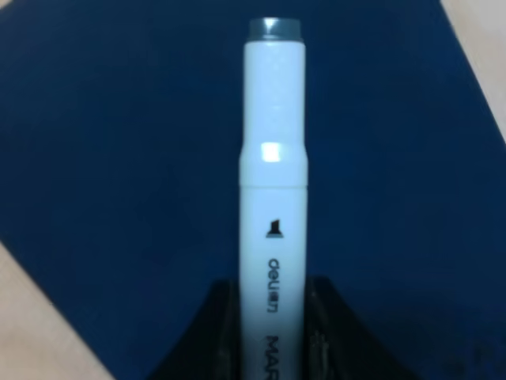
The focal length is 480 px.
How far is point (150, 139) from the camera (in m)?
0.15
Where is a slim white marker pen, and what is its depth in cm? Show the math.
Location: (273, 162)
Edge pixels: (240, 199), (306, 199)
Size in pixels = 306 - 240 = 66 px
Physical size ≈ 1.4 cm
Distance = focal length * physical size / size in pixels = 480 * 1.4 / 66 = 10.2 cm
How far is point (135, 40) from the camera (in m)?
0.14
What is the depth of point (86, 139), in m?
0.15
